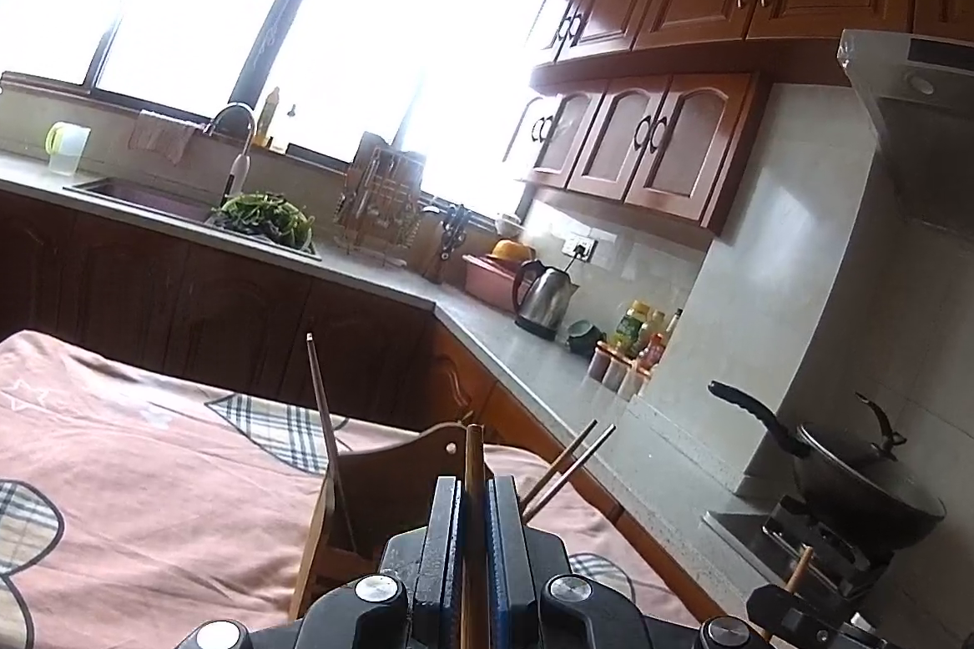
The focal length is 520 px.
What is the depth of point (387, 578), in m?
0.08
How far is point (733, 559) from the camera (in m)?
0.59
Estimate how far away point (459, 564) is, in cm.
9.5
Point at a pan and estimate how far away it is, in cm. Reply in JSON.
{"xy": [857, 488], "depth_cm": 55.8}
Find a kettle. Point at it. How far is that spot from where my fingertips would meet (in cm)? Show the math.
Where the fingertips would meet: pixel (467, 494), depth: about 13.1 cm
Kettle: pixel (542, 292), depth: about 165.3 cm
Ahead = object depth - fingertip depth = 165.3 - 13.1 = 152.2 cm
Right of the fingertips: about 24.0 cm
Down from the fingertips: about -25.4 cm
Total distance = sqrt(ahead^2 + right^2 + down^2) = sqrt(152.2^2 + 24.0^2 + (-25.4)^2) = 156.2 cm
